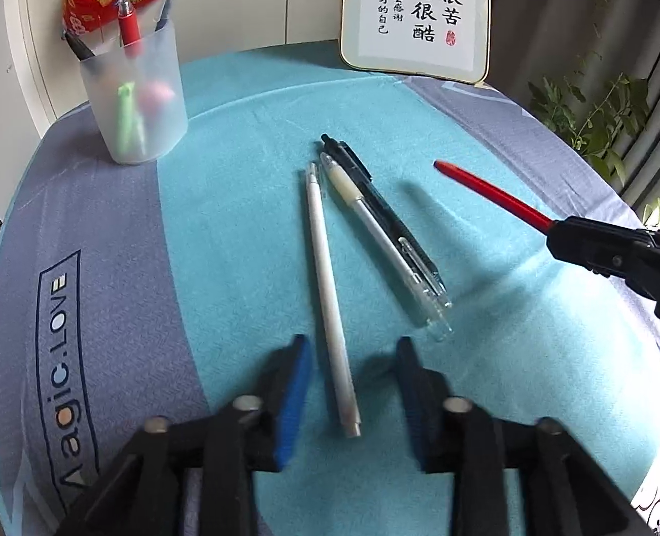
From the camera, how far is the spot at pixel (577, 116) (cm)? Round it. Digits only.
42
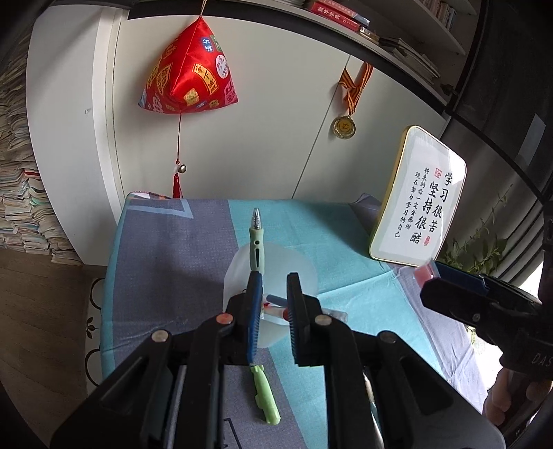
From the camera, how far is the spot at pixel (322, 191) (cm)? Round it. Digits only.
69
